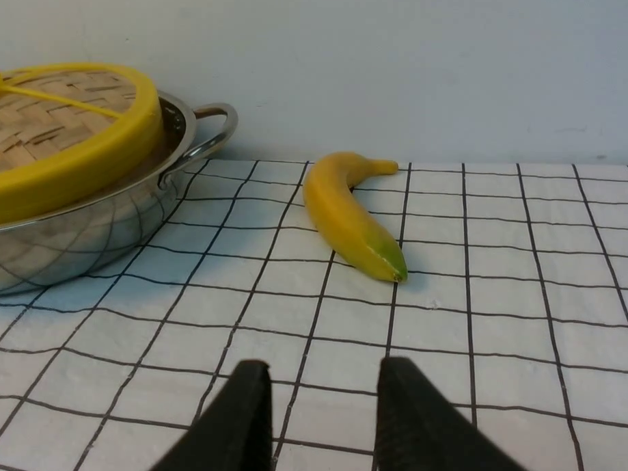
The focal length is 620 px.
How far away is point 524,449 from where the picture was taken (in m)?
0.308

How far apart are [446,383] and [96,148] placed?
26.5cm

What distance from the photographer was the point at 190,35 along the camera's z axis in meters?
0.545

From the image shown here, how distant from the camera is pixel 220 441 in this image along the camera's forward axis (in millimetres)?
84

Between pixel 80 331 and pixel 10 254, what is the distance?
6.3cm

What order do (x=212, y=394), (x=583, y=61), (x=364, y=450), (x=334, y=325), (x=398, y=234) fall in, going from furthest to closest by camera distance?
(x=583, y=61) → (x=398, y=234) → (x=334, y=325) → (x=212, y=394) → (x=364, y=450)

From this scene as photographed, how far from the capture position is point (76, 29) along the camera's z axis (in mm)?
554

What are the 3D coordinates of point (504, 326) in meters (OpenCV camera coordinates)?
(0.118, 0.056, 0.386)

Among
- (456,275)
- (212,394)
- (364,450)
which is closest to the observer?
(364,450)

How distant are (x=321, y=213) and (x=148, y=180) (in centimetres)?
12.8

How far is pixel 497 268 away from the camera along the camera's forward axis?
1.431ft

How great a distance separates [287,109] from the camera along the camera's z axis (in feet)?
1.875

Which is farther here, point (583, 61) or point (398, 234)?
point (583, 61)

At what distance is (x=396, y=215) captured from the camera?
502 millimetres

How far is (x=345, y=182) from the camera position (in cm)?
50.3

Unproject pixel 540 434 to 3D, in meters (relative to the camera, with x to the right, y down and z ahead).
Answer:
(0.115, 0.101, 0.316)

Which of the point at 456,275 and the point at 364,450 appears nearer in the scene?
the point at 364,450

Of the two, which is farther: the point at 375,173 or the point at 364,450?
the point at 375,173

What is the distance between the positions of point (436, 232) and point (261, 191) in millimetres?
157

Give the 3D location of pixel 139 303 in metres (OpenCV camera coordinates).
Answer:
(-0.117, 0.045, 0.414)

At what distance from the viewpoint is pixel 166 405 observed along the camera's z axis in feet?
1.111

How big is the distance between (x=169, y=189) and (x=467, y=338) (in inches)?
9.36
